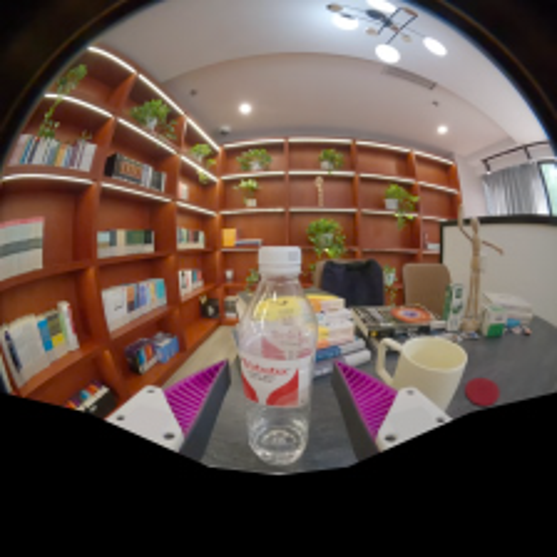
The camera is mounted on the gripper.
> What depth does the camera see the white mug at, in mm? Return JSON.
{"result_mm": 154}
> Point to a chair. Return JSON.
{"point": [361, 282]}
